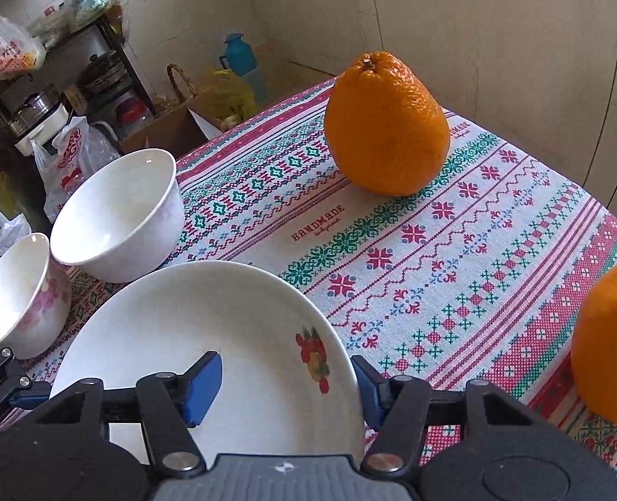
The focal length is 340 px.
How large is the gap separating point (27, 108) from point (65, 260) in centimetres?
121.0

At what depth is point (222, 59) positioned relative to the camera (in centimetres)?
135.9

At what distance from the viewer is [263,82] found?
1417mm

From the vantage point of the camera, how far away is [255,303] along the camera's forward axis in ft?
0.508

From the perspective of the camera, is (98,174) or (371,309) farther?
(98,174)

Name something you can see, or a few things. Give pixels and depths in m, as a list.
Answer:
- tablecloth (459, 260): 0.182 m
- flowered bowl (16, 296): 0.224 m

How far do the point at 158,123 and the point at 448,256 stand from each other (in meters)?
0.953

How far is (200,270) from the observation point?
0.546ft

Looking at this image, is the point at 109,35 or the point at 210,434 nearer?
the point at 210,434

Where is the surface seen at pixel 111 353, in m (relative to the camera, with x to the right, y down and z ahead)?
(-0.107, 0.055, 0.160)

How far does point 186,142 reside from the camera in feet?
3.186

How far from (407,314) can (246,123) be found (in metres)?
0.246

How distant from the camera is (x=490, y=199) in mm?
203

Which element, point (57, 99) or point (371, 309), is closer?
point (371, 309)

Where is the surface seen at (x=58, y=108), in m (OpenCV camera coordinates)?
(-0.898, -0.551, 0.944)

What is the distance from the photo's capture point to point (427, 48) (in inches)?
32.93

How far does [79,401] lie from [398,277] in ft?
0.526

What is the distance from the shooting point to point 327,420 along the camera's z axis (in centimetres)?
11.4
